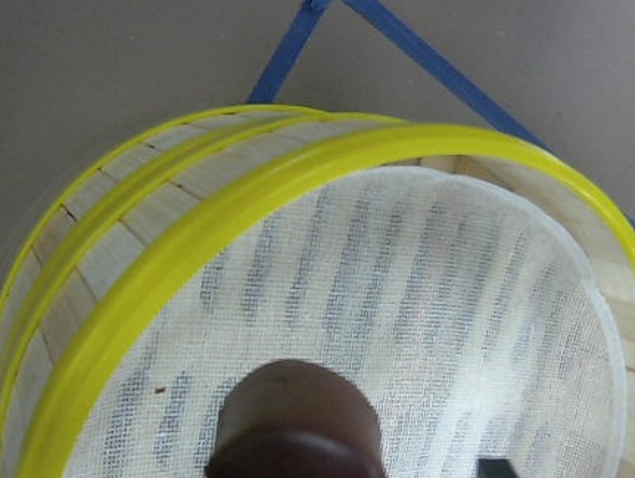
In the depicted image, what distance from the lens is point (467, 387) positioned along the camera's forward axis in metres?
0.25

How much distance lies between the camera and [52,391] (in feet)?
0.52

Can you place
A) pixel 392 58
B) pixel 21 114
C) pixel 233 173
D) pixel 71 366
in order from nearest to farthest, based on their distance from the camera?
pixel 71 366, pixel 233 173, pixel 21 114, pixel 392 58

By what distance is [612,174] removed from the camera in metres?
0.38

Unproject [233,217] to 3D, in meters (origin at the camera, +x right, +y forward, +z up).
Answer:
(-0.020, 0.162, 0.005)

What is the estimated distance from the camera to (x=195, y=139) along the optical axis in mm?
222

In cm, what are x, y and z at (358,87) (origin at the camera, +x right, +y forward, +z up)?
(1.8, 30.3, 6.7)

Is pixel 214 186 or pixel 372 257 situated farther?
pixel 372 257

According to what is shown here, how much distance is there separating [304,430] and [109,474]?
9.4 cm

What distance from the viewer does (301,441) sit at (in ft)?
0.41

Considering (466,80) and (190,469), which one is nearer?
(190,469)

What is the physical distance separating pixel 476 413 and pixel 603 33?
222 millimetres

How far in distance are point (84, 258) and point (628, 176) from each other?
0.32m

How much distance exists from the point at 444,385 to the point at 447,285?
0.04 m

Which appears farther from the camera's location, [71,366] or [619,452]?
[619,452]

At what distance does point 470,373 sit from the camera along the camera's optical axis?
0.25 m

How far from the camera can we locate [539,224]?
0.781 ft

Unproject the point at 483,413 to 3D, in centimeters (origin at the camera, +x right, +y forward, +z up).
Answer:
(6.3, 25.7, -6.6)

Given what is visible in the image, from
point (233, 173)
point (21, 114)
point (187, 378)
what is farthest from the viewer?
point (21, 114)

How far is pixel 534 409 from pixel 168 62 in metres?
0.20

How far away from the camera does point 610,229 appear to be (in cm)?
22.1

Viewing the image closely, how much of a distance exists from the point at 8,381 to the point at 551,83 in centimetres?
28.9

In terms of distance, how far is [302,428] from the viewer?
126 mm
